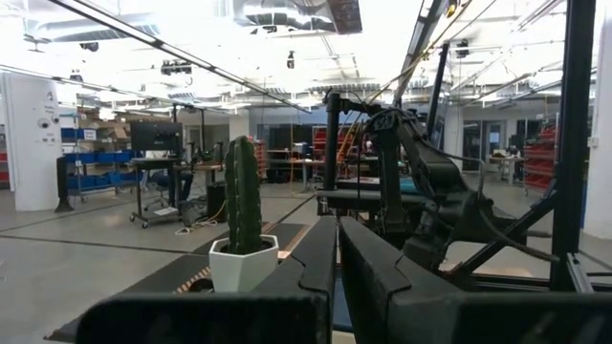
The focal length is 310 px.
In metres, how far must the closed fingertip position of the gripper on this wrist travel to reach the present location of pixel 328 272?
0.04

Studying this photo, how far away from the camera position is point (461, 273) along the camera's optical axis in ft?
2.52

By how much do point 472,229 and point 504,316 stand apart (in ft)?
1.68

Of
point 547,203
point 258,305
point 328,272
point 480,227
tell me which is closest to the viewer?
point 258,305

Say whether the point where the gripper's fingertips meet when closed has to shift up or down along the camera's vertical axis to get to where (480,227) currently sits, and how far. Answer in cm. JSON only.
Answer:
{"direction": "down", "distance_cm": 6.4}

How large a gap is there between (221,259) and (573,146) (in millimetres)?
761

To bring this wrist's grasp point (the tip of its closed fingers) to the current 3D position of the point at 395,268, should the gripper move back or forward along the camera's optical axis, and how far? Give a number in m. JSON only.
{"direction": "back", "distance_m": 0.041}

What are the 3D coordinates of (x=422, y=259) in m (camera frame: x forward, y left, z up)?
(0.509, -0.187, -0.139)

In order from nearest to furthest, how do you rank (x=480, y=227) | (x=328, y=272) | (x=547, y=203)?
(x=328, y=272)
(x=480, y=227)
(x=547, y=203)

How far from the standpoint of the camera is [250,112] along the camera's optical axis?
5.42 m

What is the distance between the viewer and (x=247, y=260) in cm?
59.4

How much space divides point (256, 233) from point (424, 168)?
0.35 meters

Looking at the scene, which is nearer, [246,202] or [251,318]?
[251,318]

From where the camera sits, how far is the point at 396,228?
722mm

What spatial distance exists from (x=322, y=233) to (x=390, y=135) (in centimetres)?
70.4

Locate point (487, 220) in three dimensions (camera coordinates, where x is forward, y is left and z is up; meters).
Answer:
(0.480, -0.279, -0.070)

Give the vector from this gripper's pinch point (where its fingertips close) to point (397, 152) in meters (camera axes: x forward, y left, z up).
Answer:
(0.643, -0.206, 0.075)

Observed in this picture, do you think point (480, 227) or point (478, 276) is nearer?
point (480, 227)

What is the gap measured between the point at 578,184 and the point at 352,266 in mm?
792

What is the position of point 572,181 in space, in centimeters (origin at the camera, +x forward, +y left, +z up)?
(65.0, -56.0, -1.2)

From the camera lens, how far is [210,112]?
540.6 cm

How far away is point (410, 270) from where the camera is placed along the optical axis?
67 mm

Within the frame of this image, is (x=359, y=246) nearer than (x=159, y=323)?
No

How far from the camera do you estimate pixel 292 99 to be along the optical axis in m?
5.26

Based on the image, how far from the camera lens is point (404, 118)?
2.282 feet

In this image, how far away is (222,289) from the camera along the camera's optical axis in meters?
0.62

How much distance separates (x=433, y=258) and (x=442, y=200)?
10.2cm
